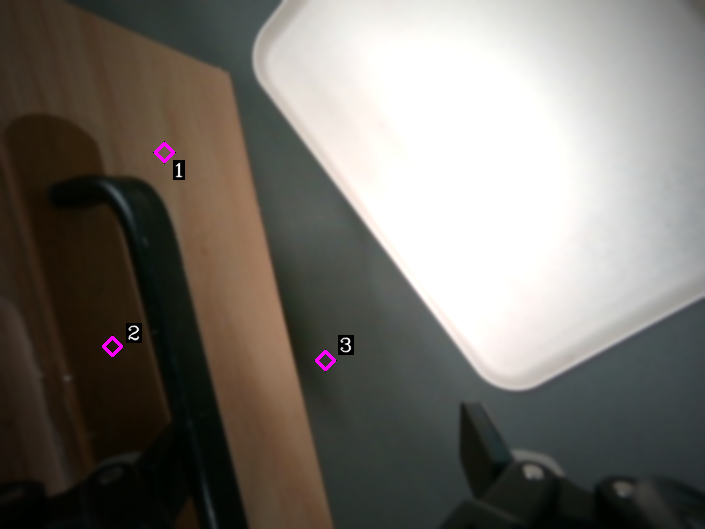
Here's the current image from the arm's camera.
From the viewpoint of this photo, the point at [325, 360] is 42.2 cm away.
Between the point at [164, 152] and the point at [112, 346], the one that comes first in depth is the point at [112, 346].
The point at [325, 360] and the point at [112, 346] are 29.6 cm apart.
